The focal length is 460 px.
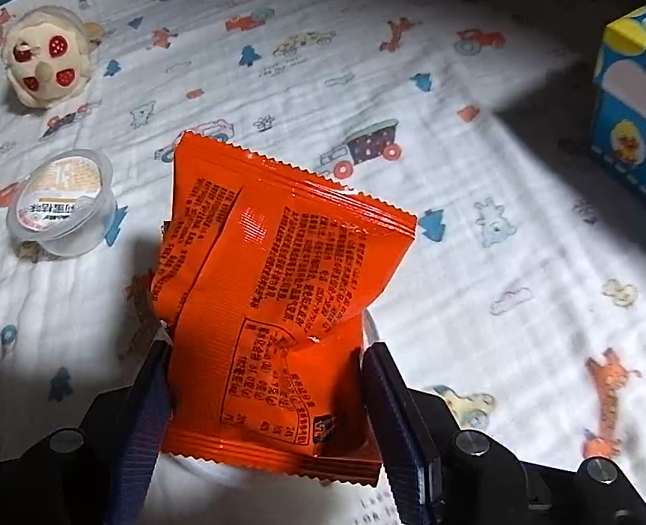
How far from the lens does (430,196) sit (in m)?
0.23

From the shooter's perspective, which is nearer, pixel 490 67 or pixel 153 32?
pixel 490 67

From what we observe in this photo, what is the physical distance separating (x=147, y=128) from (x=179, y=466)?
225 millimetres

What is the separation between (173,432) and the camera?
0.10 meters

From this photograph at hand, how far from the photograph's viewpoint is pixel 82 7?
0.41 metres

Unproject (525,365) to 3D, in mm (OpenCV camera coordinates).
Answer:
(83, 42, 173)

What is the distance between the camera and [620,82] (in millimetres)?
171

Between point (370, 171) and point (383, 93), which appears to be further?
point (383, 93)

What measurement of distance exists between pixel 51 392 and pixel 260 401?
14.8cm

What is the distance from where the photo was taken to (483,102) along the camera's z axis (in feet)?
0.85

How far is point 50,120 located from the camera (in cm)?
32.3

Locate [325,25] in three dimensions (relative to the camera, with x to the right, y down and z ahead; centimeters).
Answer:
(0.6, -18.7, 33.3)

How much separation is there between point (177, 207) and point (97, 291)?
122 mm

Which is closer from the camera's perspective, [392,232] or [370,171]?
[392,232]

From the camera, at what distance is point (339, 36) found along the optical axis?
12.66 inches

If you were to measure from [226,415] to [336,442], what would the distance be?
1.13 inches

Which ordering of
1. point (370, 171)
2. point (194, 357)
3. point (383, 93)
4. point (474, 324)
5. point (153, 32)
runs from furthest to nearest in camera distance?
point (153, 32) > point (383, 93) > point (370, 171) > point (474, 324) > point (194, 357)

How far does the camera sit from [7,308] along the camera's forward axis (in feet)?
0.73

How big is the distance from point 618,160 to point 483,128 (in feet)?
0.27

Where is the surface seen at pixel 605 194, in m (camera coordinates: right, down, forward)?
(0.151, -0.033, 0.210)

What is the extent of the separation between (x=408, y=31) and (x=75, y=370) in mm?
316

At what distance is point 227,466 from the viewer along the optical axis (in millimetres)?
167

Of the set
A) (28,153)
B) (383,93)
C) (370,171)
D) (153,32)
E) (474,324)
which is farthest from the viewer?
(153,32)
